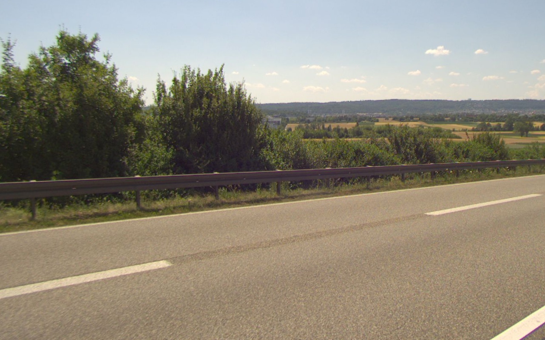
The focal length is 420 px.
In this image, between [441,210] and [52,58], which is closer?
[441,210]

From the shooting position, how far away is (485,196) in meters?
11.6

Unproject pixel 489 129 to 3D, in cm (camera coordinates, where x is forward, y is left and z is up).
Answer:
(2803, -1506, 266)

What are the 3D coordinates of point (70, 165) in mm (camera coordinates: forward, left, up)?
(12224, 5550, 130)

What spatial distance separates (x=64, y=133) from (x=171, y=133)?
3470 mm

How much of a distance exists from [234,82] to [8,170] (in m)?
7.49

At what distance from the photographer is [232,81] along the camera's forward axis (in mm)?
15764

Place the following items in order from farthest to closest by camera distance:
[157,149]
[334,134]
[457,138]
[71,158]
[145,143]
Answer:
[457,138], [334,134], [145,143], [157,149], [71,158]

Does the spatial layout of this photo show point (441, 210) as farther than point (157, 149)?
No

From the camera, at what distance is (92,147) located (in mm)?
12476

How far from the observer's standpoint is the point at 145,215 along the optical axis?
29.7 ft

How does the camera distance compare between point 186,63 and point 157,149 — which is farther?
point 186,63

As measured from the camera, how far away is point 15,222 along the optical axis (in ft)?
26.6

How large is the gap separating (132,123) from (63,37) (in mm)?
3272

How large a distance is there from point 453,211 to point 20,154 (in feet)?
36.7

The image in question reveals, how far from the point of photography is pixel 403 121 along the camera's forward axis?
23.0 m

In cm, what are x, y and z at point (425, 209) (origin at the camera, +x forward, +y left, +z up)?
(938, -348, -87)

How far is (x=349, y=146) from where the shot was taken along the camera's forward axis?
1889 centimetres

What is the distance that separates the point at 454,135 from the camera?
81.7 feet

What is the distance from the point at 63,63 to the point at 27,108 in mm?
2543

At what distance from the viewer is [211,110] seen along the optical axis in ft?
48.9

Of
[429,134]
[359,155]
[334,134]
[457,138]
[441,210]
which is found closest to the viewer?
[441,210]

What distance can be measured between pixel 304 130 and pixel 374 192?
471 centimetres
